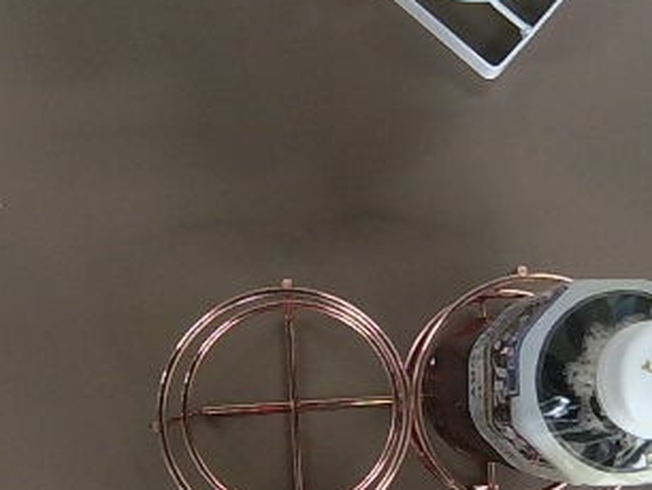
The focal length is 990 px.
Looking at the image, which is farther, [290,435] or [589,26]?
[589,26]

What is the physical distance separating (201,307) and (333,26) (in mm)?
148

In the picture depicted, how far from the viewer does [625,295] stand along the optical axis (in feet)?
0.96

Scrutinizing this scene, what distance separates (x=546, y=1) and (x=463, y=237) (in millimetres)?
122

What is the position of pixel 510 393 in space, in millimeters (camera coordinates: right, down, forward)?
(59, 47, 311)

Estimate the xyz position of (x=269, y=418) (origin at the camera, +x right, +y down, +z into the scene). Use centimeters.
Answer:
(-2.6, 8.0, 45.6)

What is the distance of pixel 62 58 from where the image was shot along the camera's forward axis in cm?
48.2

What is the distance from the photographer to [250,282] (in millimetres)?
466

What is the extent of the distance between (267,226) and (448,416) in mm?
128

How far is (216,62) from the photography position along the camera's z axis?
482 mm

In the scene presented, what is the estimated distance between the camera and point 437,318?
1.374ft

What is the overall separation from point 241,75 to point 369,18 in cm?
6.7

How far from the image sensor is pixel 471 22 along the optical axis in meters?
0.48

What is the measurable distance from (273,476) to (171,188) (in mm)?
142

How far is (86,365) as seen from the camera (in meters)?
0.46

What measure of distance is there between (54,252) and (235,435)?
0.12 m

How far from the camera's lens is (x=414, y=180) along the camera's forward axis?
473 mm

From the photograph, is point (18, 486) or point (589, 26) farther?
point (589, 26)

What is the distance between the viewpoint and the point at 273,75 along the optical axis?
48.1cm

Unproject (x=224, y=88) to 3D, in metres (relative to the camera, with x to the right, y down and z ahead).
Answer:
(-0.047, -0.073, 0.480)
